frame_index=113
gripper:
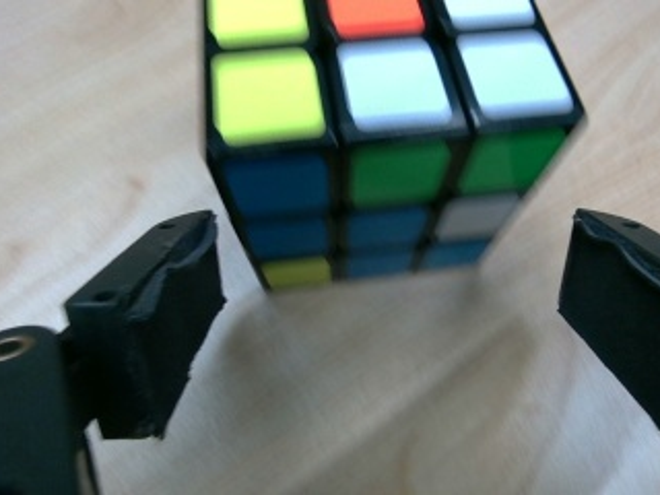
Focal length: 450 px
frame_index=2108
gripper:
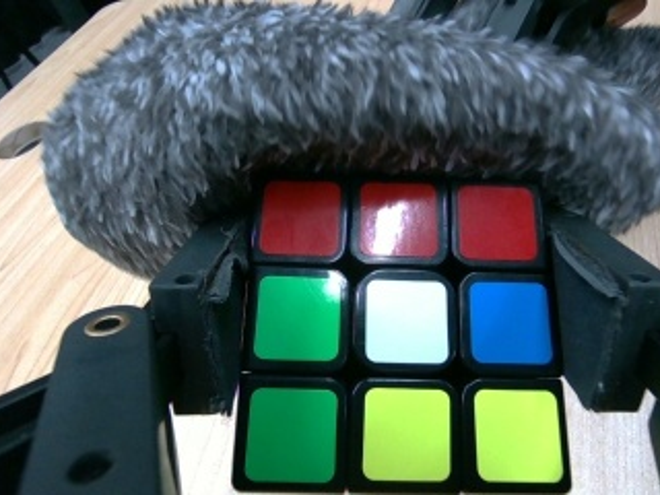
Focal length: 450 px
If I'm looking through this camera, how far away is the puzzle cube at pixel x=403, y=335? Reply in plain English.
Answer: 78 mm or so.
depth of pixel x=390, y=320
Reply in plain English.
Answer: Its depth is about 79 mm.
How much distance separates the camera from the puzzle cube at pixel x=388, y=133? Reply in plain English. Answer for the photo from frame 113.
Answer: Close to 64 mm.
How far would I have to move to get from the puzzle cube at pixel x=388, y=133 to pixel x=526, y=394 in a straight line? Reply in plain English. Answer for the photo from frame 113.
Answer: The distance is about 71 mm.
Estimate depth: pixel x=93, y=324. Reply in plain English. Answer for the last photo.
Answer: Its depth is about 72 mm.
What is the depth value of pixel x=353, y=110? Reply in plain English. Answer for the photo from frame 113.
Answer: About 65 mm.
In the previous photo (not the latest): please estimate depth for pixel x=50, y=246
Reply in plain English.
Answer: Looks like 118 mm.
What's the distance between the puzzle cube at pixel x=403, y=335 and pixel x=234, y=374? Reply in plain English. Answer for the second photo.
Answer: Best guess: 30 mm.
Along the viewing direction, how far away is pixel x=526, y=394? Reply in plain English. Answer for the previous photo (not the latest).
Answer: Somewhere near 99 mm.
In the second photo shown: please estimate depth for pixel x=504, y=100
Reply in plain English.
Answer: The depth is 80 mm.
